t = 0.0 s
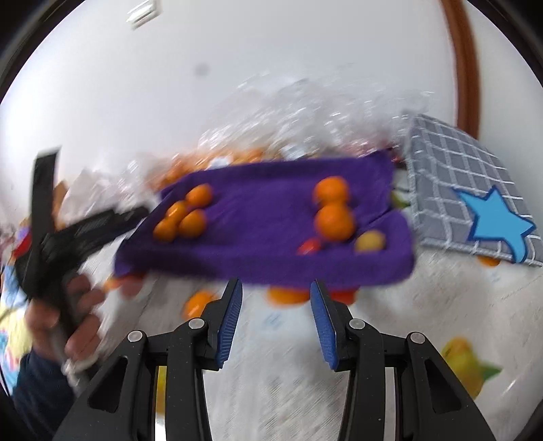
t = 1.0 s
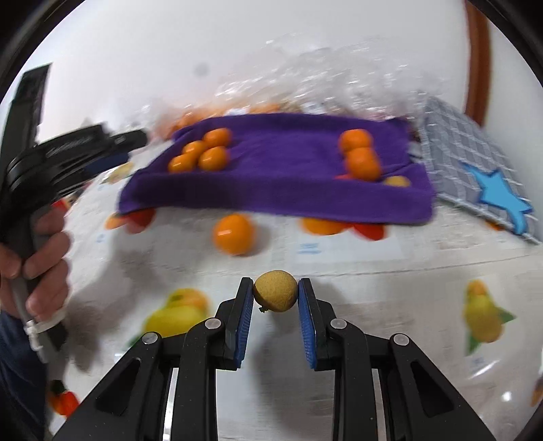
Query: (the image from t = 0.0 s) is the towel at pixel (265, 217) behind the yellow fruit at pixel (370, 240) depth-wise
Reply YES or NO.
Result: YES
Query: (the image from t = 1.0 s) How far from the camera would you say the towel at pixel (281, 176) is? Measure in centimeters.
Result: 17.4 cm
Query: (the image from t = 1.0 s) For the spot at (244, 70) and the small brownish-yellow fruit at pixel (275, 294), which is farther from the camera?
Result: the spot at (244, 70)
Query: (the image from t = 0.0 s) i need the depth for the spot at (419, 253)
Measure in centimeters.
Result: 18.3 cm
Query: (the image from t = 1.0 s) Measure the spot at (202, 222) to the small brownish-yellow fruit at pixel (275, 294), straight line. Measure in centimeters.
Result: 12.4 cm
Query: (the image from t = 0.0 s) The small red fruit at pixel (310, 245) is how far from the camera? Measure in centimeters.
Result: 19.1 cm
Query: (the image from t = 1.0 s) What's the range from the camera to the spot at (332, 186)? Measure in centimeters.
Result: 16.7 cm
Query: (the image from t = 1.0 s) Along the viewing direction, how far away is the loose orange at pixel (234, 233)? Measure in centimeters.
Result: 15.2 cm
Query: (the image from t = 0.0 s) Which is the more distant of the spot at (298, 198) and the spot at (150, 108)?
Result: the spot at (150, 108)
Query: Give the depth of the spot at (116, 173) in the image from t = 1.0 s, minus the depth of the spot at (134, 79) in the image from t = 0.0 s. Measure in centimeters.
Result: -5.5 cm
